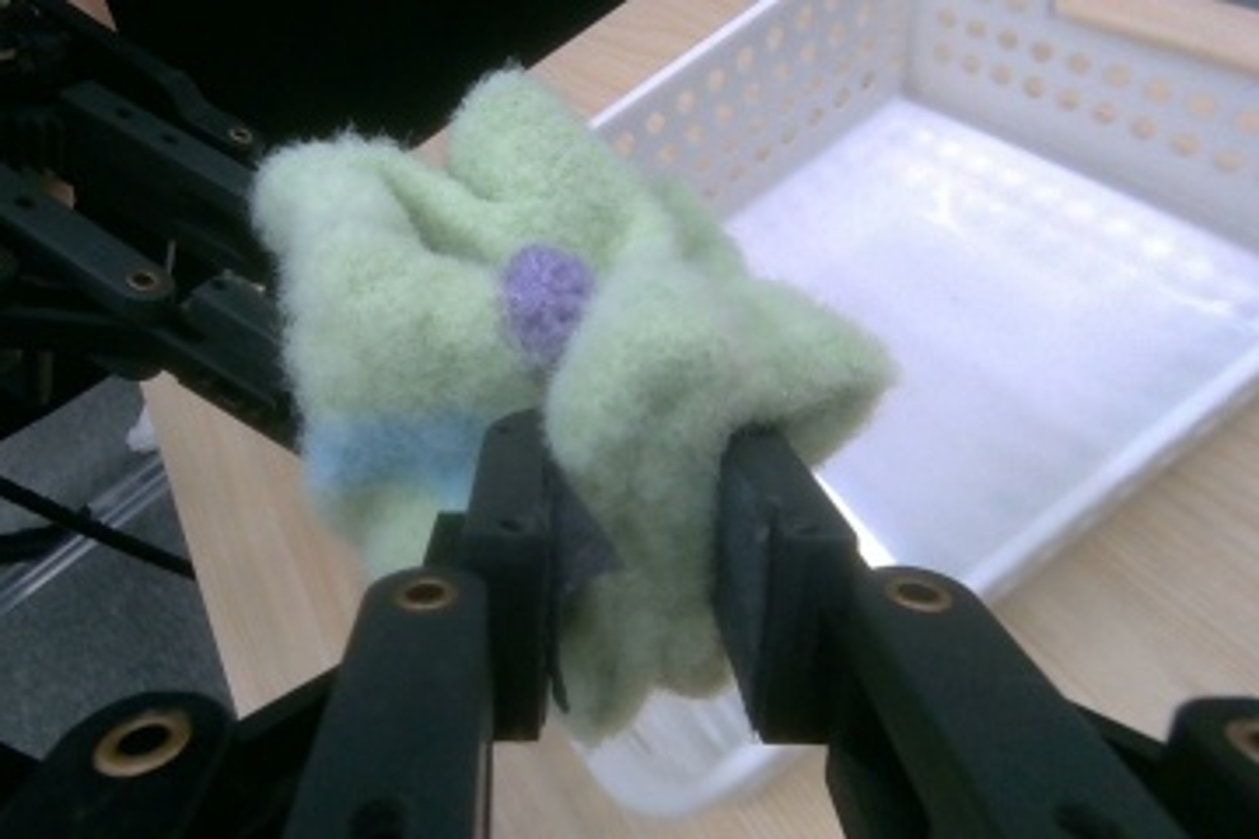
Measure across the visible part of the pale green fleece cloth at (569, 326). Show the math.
Physical size: about 7.0 cm
Edge pixels: (376, 572), (680, 187)
Size in pixels = sqrt((680 - 376)^2 + (572 - 187)^2) = 491 px
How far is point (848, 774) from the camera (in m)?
0.068
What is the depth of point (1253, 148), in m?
0.245
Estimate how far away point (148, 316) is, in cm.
12.6
